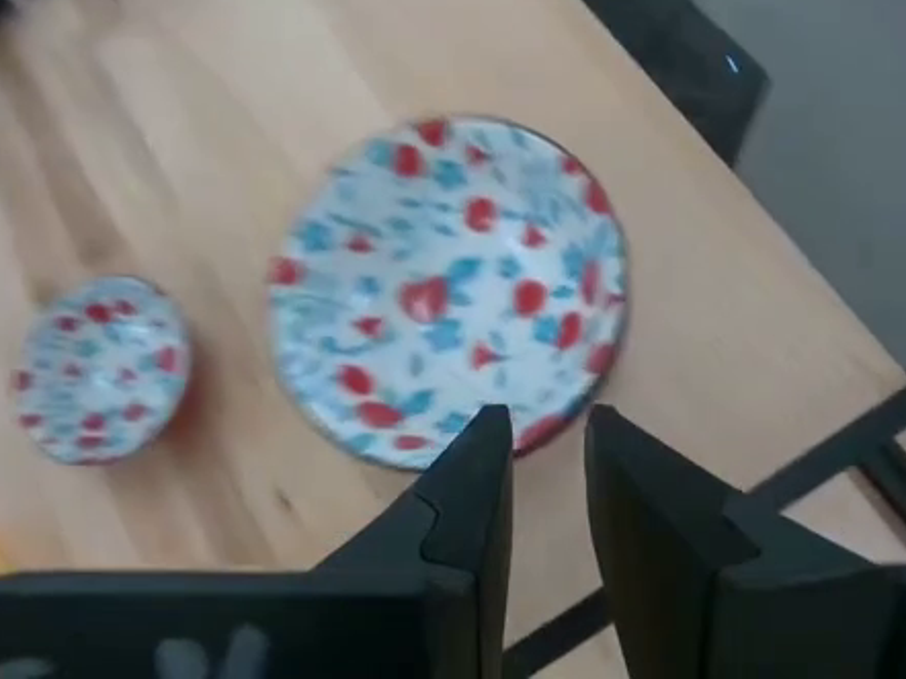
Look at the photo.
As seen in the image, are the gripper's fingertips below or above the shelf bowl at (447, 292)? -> The gripper's fingertips appear below the shelf bowl at (447, 292) in the image.
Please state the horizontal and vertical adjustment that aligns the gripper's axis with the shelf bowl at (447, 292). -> The gripper should go 0.024 m to the left and 0.030 m down.
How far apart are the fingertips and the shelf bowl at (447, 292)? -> Looks like 0.161 m.
